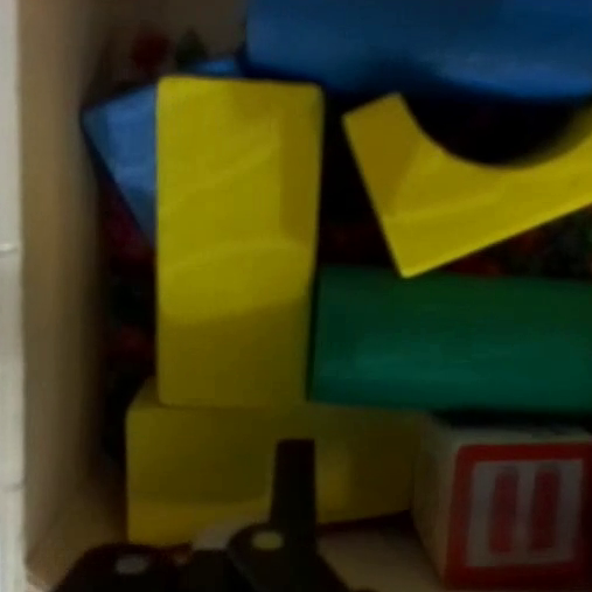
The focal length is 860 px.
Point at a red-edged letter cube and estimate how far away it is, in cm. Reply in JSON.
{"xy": [521, 513], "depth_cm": 15.7}
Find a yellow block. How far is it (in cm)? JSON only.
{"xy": [239, 245], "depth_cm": 14.9}
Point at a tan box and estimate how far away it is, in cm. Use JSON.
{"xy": [8, 373], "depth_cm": 13.1}
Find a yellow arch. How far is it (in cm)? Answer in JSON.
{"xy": [512, 206], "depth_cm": 14.6}
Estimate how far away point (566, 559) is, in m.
0.160
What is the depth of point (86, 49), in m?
0.156
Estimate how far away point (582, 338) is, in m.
0.158
